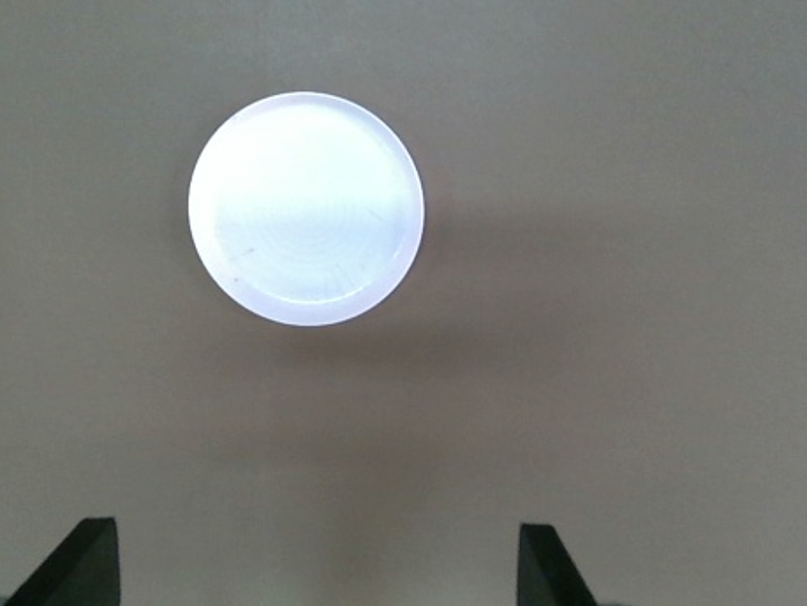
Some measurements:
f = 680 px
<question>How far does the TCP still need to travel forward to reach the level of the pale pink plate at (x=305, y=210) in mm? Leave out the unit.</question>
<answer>401</answer>
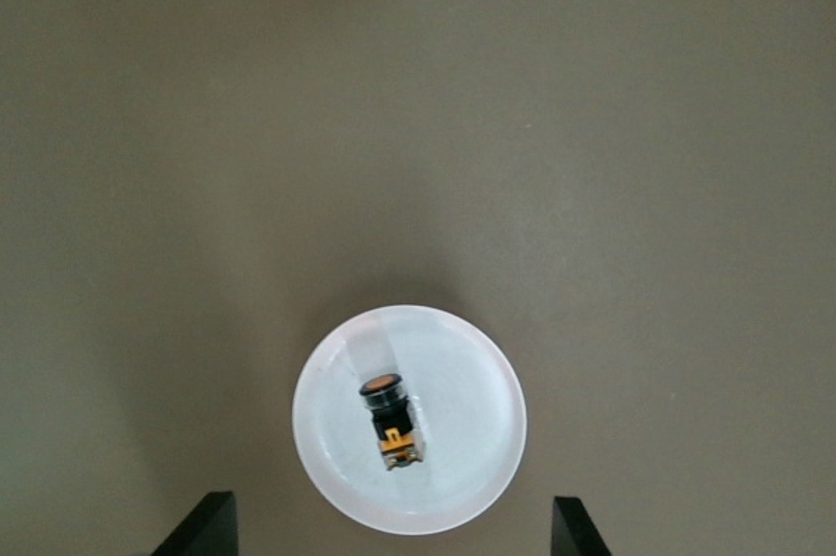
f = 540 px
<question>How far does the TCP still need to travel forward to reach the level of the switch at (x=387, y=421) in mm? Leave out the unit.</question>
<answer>238</answer>
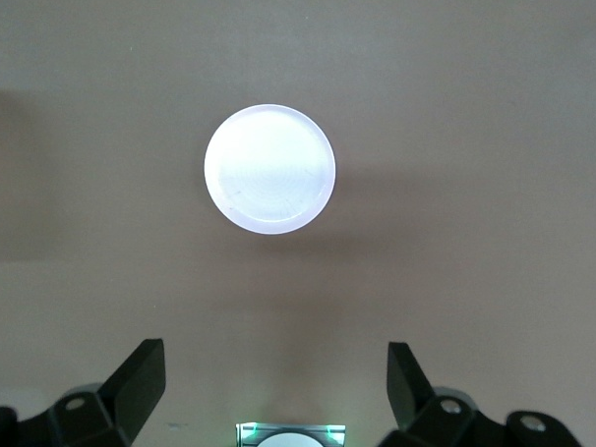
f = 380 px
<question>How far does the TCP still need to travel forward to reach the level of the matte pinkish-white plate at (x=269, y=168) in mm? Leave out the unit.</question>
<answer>401</answer>
